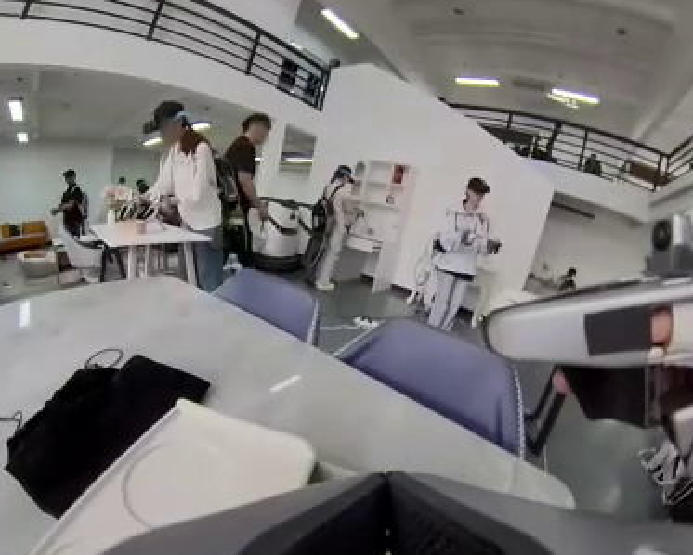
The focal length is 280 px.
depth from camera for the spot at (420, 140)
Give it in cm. Estimated at 374.0 cm.
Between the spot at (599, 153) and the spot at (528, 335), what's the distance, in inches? That's roughly 219.2 in.
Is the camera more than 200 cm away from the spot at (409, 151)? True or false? true
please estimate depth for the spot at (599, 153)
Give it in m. The camera is 3.460 m from the spot at (599, 153).
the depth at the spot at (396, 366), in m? I'd estimate 0.504 m.
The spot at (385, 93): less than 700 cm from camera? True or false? true
